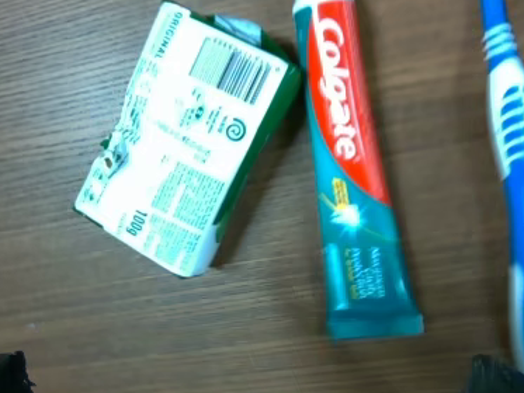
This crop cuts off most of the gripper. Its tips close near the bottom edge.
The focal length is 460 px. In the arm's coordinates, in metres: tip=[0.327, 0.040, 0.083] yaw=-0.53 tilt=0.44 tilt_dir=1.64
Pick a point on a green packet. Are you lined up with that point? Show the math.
Green packet: at (214, 83)
Where the gripper would land: (305, 279)
Error right in the picture ≈ -0.029 m
Error up in the picture ≈ 0.073 m
Picture right, in the arm's axes = (cos(yaw), sin(yaw)) = (cos(-0.53), sin(-0.53)) = (0.863, -0.506)
Picture up, in the arm's axes = (-sin(yaw), cos(yaw)) = (0.506, 0.863)
Move = error right × picture right + error up × picture up = -0.029 × (0.863, -0.506) + 0.073 × (0.506, 0.863) = (0.012, 0.078) m
Goal = tip + move = (0.327, 0.040) + (0.012, 0.078) = (0.339, 0.118) m
Length of the move = √(0.012² + 0.078²) = 0.079 m
Lined up (within 0.02 m)? 0.079 ≥ 0.02, so no
